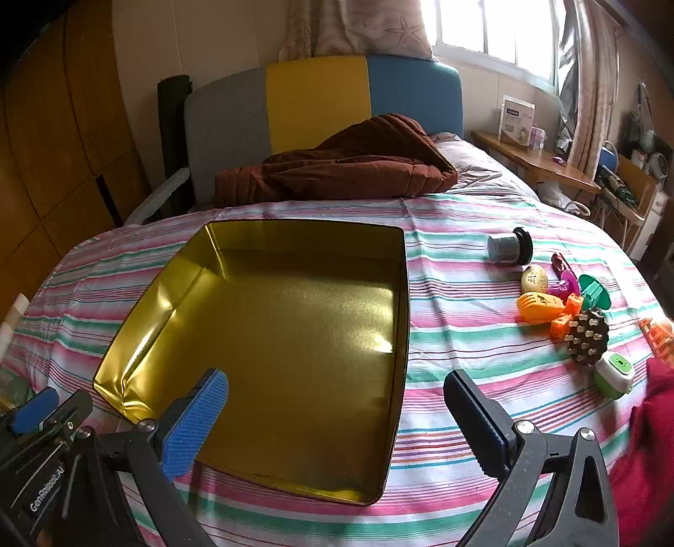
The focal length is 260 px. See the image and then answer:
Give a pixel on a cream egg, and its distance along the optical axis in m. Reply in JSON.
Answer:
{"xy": [534, 280], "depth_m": 0.266}

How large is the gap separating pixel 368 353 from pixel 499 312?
0.559 ft

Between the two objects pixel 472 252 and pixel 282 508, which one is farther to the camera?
pixel 472 252

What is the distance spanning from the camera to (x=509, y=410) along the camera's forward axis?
0.181 metres

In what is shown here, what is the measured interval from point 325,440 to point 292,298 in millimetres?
161

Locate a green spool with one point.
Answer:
(594,292)

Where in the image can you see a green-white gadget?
[614, 374]

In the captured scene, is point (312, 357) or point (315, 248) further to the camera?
point (315, 248)

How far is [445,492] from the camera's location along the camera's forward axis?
141 mm

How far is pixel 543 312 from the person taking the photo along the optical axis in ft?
0.764

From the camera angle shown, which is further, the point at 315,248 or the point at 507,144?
the point at 507,144

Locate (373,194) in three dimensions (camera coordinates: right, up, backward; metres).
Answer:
(0.070, 0.179, -0.444)

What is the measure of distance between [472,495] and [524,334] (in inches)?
7.42

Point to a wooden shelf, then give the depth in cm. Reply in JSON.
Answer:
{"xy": [535, 160], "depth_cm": 70.6}

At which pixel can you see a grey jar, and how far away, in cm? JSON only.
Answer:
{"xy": [508, 248], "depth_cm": 29.8}

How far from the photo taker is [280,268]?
1.072 ft

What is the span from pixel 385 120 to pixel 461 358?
0.568m

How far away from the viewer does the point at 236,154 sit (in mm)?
848

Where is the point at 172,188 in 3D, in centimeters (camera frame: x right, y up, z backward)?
(-61.7, 39.7, -77.9)

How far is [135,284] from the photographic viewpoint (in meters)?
0.341

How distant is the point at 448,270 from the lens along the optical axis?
32.0 centimetres

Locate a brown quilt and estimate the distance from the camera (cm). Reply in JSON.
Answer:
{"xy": [346, 164], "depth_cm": 43.3}

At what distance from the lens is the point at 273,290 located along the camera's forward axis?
302 millimetres
